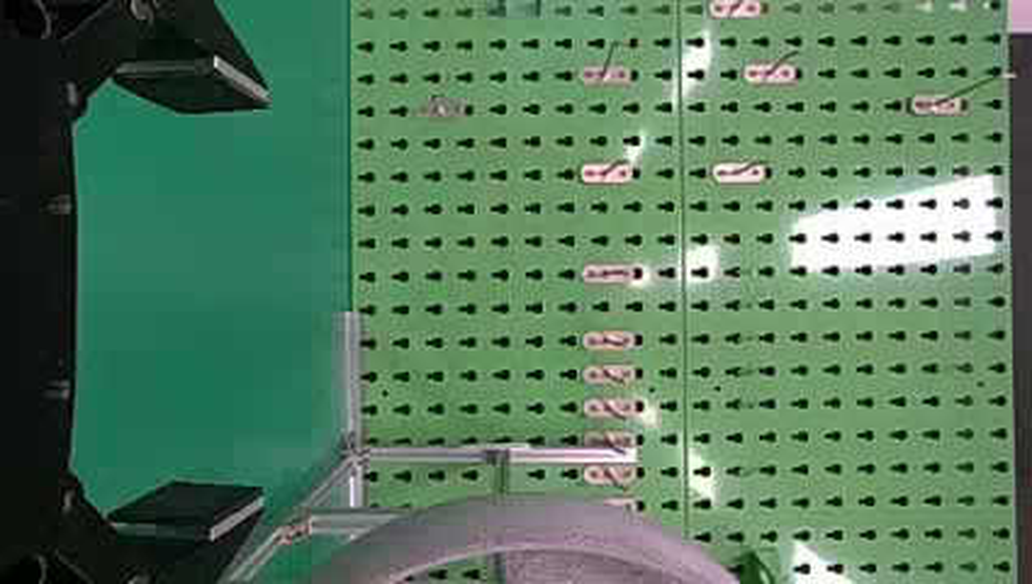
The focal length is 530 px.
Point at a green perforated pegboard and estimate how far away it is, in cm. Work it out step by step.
Pixel: (811, 310)
Edges: (356, 292), (1008, 292)
Size in pixels = 1008 - 356 = 652 px
Physical size ≈ 96.9 cm
Depth = focal length · physical size / size in pixels = 530 · 96.9 / 652 = 78.8 cm
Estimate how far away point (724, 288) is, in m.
0.773
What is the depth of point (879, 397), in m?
0.776
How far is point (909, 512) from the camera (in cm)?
77.5
